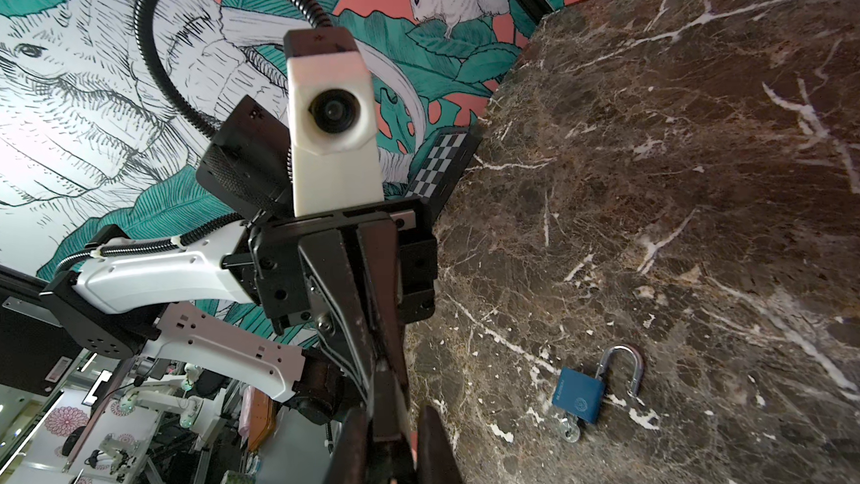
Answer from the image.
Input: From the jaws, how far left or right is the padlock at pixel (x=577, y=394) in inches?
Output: right: 6.8
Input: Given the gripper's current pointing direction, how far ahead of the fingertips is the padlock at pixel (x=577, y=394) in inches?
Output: 5.5
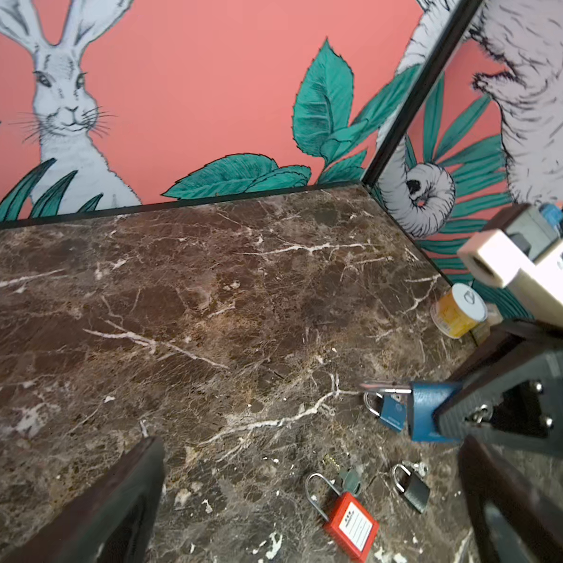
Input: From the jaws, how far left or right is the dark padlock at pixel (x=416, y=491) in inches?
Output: right: 5.3
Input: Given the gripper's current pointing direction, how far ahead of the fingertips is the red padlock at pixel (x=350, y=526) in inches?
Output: 4.7
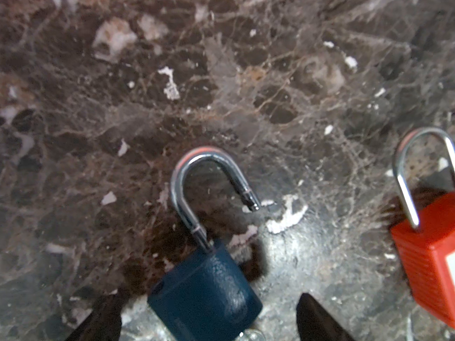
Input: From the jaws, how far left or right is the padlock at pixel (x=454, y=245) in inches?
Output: right: 4.2
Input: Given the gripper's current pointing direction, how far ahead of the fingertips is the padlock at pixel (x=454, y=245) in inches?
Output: 0.5
